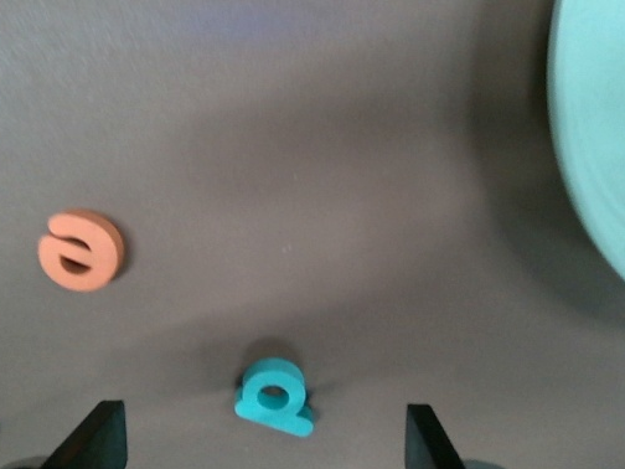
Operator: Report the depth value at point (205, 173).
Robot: 15.8 centimeters
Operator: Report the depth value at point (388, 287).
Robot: 17.5 centimeters
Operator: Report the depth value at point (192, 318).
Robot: 17.3 centimeters
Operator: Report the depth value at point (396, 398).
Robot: 19.0 centimeters
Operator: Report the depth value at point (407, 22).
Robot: 15.0 centimeters
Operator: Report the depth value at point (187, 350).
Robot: 17.6 centimeters
